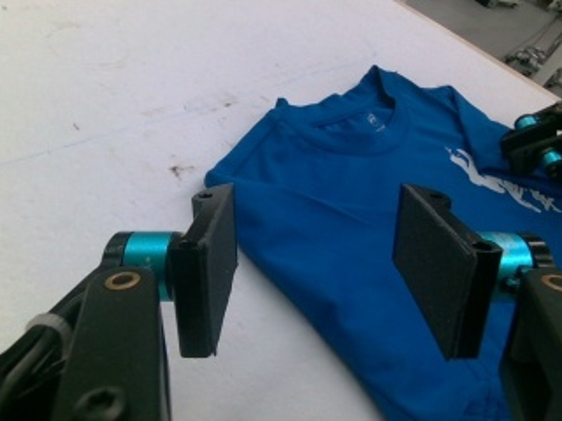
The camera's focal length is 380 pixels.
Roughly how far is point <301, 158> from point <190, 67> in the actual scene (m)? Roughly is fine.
About 0.11 m

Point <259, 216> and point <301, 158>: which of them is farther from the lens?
Point <301, 158>

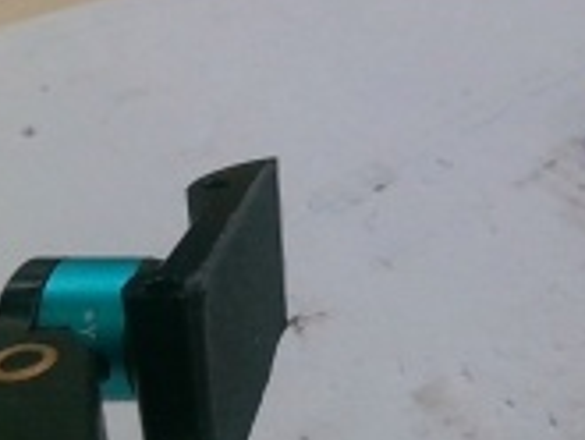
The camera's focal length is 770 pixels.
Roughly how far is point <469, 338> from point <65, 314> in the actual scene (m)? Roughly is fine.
About 0.19 m

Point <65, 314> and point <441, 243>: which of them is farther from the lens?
Point <441, 243>

